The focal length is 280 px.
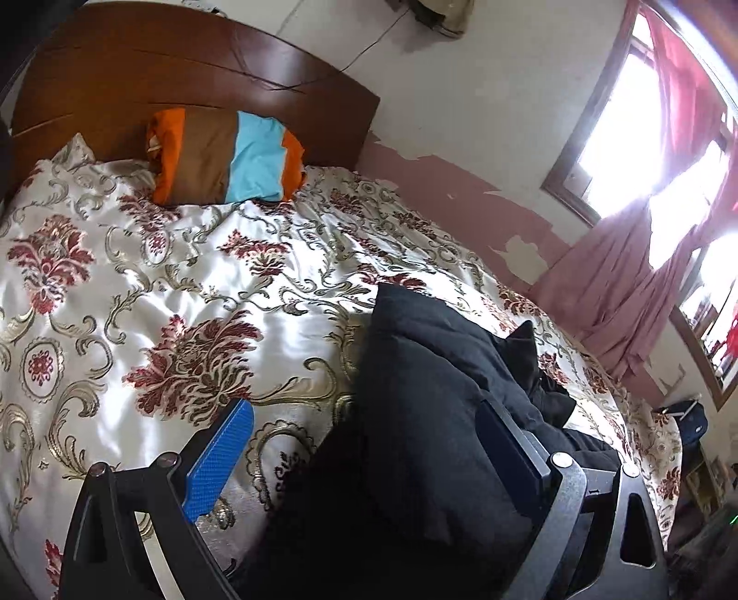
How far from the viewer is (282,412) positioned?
18.0 cm

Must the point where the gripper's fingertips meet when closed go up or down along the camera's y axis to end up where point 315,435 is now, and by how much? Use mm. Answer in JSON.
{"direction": "down", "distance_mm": 44}

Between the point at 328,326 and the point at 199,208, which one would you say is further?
the point at 199,208

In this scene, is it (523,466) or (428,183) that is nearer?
(523,466)

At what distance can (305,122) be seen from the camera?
0.828m

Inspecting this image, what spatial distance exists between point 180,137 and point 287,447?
2.089ft

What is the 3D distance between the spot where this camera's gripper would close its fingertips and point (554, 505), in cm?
9.6

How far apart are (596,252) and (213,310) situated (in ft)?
4.200

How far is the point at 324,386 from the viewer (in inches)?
8.23

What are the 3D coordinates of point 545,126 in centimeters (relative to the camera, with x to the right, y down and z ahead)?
(77.8, -83.2, 81.4)

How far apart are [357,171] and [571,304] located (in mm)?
1187

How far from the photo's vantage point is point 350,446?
0.602 ft

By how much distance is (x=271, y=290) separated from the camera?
38.8 centimetres

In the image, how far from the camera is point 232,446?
0.089 metres

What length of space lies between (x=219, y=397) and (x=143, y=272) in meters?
0.259

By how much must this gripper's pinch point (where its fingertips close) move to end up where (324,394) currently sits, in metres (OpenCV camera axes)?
(-0.030, 0.020, 0.073)

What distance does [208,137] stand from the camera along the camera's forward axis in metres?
0.481

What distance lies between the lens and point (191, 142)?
0.446 metres

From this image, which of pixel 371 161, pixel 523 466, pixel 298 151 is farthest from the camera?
pixel 371 161

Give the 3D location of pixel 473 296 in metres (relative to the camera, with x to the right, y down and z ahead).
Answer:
(0.231, -0.051, 0.574)

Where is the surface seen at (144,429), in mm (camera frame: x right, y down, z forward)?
(-183, 91, 169)

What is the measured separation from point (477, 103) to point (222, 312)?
4.326 feet

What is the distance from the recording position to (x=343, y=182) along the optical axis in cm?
104.8

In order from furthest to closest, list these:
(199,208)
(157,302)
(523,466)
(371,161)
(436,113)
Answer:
(371,161)
(436,113)
(199,208)
(157,302)
(523,466)

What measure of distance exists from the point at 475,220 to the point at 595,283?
59.5cm

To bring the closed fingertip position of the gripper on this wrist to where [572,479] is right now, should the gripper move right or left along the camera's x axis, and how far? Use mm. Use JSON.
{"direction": "right", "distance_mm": 60}

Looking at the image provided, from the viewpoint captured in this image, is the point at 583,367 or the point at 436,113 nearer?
the point at 583,367
